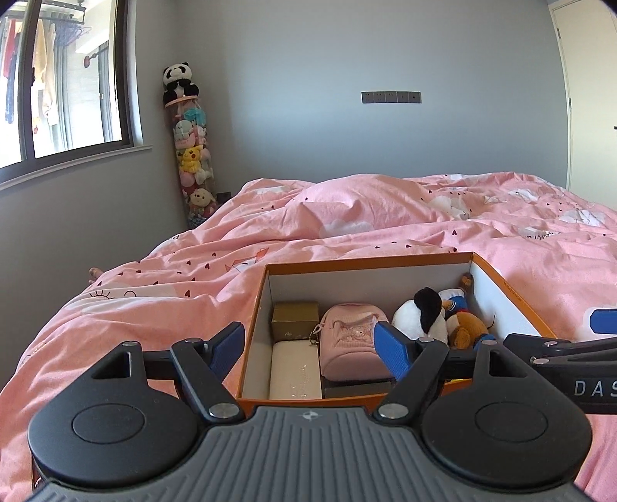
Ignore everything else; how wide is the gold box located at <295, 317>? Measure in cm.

5.9

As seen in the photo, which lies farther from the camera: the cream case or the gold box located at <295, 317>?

gold box

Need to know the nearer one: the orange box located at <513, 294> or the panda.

orange box

